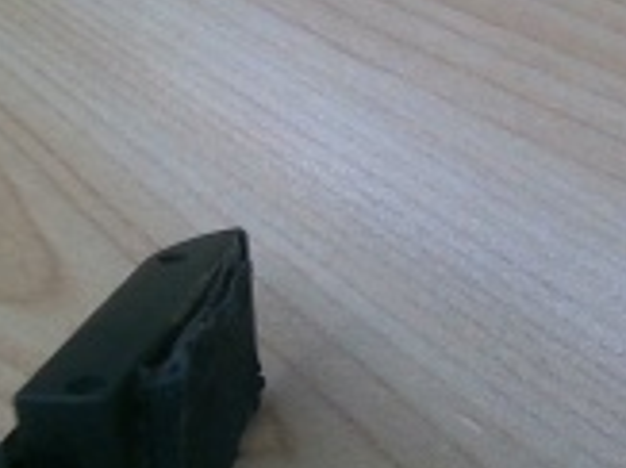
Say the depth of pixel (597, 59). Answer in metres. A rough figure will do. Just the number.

0.13

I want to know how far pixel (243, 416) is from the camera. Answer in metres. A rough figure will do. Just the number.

0.10

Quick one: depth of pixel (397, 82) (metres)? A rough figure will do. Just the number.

0.13

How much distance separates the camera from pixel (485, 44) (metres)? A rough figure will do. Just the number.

0.13

